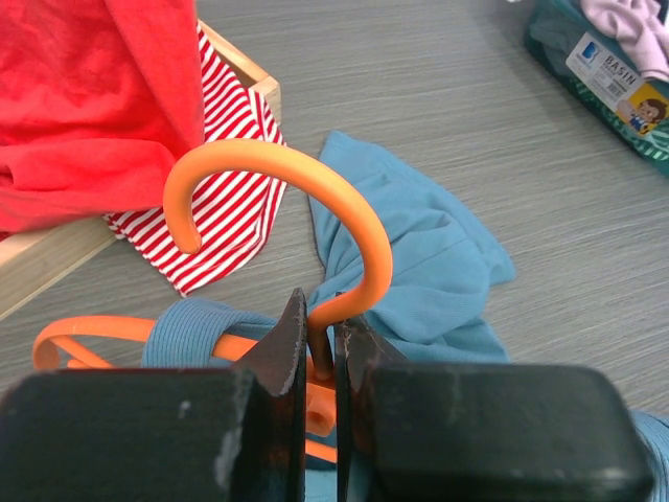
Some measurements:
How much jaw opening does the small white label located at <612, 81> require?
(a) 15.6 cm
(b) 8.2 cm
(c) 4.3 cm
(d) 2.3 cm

(c)

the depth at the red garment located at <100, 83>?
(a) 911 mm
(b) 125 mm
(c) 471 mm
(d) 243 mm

(d)

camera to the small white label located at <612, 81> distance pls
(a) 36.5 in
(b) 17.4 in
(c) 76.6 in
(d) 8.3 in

(b)

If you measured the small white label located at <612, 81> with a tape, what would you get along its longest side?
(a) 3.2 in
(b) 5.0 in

(a)

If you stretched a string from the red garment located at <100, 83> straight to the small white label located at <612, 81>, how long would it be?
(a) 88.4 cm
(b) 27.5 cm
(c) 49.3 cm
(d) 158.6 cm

(c)

